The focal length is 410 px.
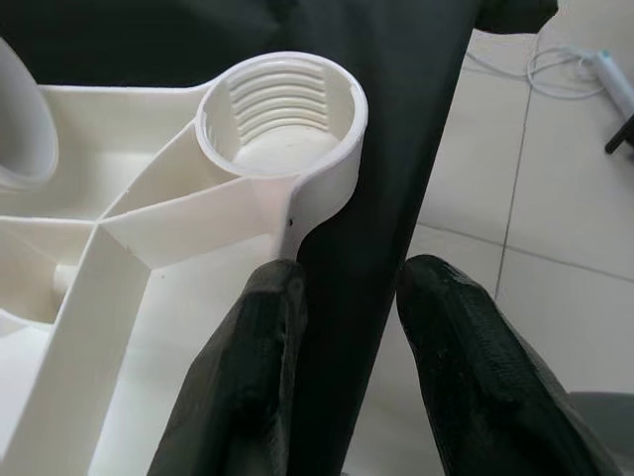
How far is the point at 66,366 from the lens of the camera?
4.23 inches

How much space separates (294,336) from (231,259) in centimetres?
6.9

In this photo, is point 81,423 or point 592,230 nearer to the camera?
point 81,423

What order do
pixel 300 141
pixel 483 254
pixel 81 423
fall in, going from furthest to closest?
pixel 483 254 → pixel 300 141 → pixel 81 423

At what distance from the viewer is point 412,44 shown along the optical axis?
206mm

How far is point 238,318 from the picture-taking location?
69 mm

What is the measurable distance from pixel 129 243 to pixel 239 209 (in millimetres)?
37

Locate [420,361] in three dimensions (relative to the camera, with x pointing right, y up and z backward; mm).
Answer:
(21, -26, -84)

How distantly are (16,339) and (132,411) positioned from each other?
53mm

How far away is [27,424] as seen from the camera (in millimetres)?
96

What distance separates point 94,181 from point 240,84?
0.070 m

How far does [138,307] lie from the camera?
0.439ft

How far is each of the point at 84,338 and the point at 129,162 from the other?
7.9 centimetres

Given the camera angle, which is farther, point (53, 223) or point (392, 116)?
point (392, 116)

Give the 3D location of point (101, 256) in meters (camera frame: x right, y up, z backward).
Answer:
(-0.067, -0.006, -0.123)

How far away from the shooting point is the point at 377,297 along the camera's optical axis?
140 millimetres

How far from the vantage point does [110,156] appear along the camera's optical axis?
0.166 metres

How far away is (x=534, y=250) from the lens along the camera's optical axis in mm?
895

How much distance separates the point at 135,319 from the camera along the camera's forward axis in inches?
5.20

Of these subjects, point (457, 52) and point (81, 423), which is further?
point (457, 52)

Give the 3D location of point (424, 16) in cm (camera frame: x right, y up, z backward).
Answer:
(5.5, 11.7, -21.3)

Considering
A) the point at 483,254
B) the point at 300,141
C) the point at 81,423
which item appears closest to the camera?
the point at 81,423

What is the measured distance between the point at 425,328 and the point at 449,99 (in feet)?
0.473
